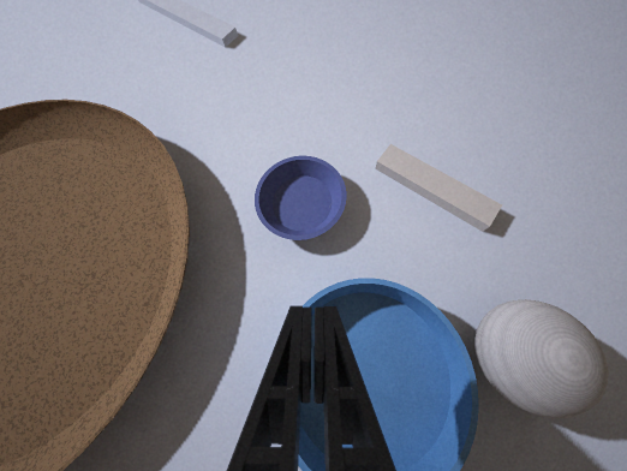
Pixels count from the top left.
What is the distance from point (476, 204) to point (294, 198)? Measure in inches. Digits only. 4
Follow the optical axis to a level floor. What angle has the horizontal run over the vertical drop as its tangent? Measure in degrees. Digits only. 18
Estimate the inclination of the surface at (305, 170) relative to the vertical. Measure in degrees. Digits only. 32
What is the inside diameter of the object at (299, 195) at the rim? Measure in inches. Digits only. 2
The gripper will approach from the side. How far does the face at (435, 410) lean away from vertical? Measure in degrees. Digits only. 90
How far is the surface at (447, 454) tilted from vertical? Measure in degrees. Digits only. 5
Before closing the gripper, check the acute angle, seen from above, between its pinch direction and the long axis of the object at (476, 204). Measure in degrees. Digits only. 37
